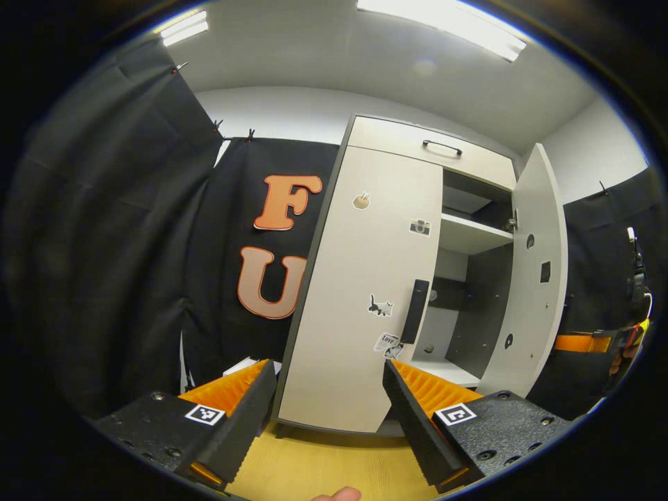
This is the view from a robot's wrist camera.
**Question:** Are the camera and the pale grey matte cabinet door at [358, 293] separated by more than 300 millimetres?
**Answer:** yes

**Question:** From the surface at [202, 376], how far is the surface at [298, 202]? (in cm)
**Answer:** 104.7 centimetres

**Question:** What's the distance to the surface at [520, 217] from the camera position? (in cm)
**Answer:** 44.2 centimetres

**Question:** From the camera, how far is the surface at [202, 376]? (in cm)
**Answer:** 75.6 centimetres

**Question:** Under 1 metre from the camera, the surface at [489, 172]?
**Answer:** yes

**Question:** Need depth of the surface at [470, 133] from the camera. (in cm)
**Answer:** 185.2 centimetres

